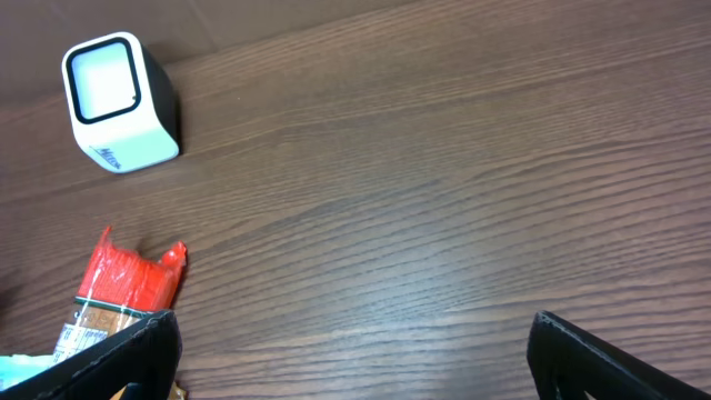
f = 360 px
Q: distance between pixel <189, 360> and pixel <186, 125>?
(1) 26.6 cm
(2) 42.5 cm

1

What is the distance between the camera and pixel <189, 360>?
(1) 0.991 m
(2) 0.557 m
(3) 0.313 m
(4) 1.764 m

3

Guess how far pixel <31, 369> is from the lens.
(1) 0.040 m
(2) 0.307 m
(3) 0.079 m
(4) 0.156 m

2

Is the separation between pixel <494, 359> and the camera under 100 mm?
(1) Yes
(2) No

2

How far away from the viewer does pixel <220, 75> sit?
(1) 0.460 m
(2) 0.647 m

1

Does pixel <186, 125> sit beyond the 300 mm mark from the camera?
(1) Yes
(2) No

1

